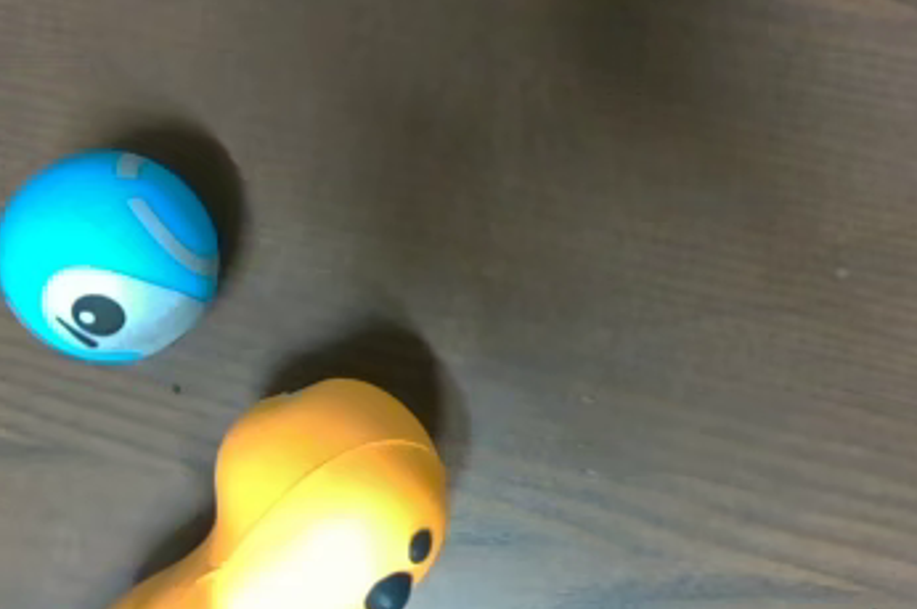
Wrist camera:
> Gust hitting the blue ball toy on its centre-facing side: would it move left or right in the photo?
left
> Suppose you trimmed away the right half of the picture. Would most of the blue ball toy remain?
yes
